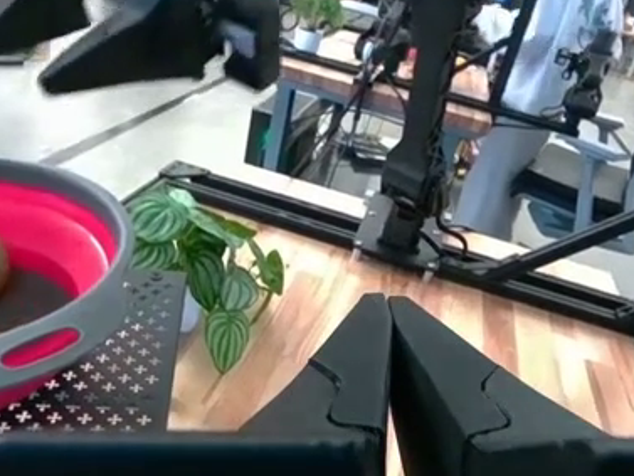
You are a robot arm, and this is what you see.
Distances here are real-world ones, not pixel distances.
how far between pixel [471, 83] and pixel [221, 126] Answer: Straight line: 2.102 meters.
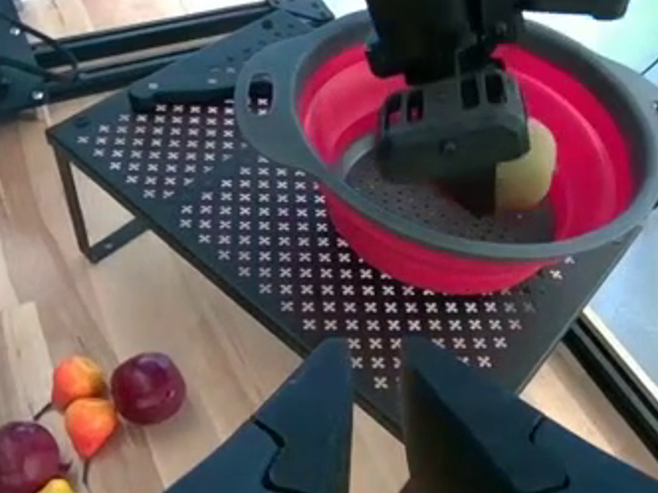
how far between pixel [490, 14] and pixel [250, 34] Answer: Straight line: 0.271 meters.
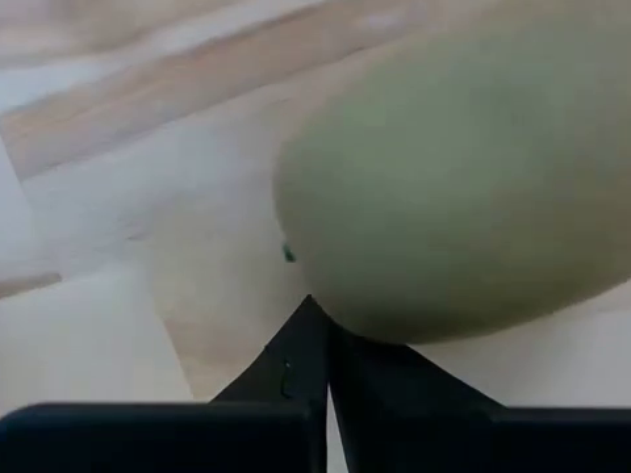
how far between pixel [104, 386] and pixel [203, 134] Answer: Straight line: 0.075 meters.
